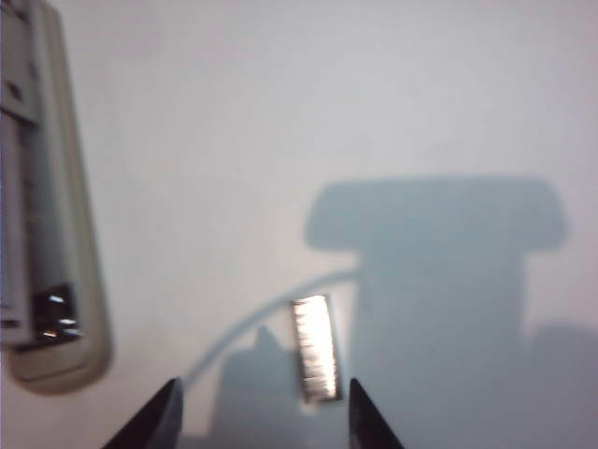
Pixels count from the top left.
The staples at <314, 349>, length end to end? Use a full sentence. In the real world, the longest dimension of the staples at <314, 349> is about 1.4 in.
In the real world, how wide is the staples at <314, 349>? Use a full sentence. The staples at <314, 349> are approximately 0.6 in in width.
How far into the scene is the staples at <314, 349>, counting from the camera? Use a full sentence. The distance from the camera to the staples at <314, 349> comes out to 5.7 in.
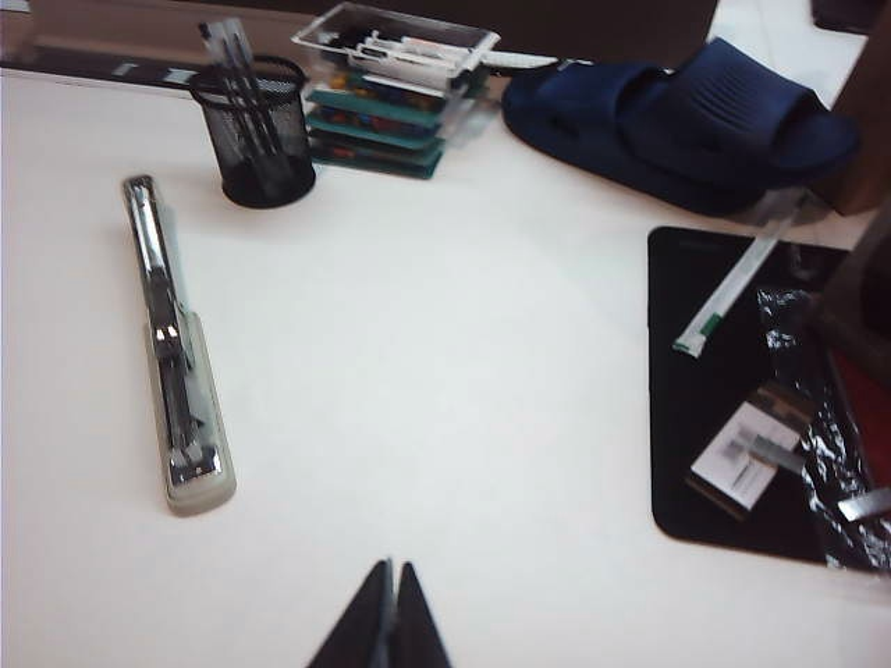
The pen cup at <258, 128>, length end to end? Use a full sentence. In the real world, the longest dimension of the pen cup at <258, 128> is about 4.3 in.
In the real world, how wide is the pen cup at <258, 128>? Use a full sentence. The pen cup at <258, 128> is approximately 3.0 in in width.
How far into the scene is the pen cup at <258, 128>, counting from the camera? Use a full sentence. The distance from the camera to the pen cup at <258, 128> comes out to 20.0 in.
